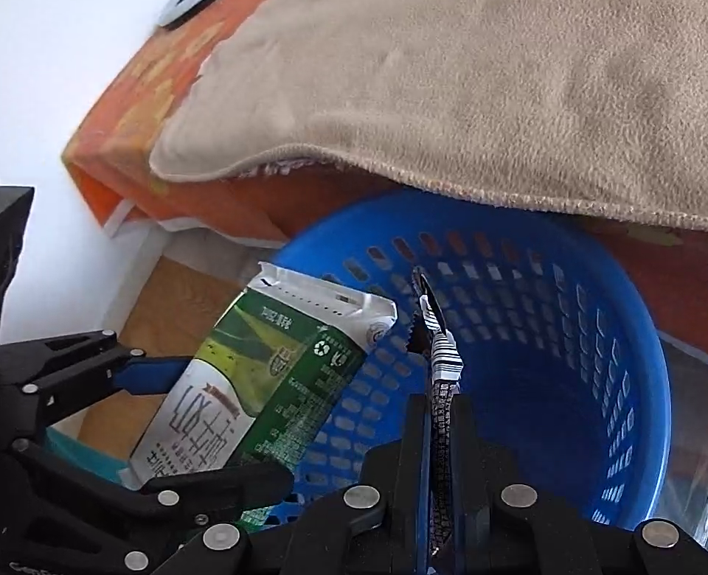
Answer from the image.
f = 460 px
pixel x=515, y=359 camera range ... 15 in
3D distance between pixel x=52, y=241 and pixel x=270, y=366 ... 30 in
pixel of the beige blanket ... x=595, y=58
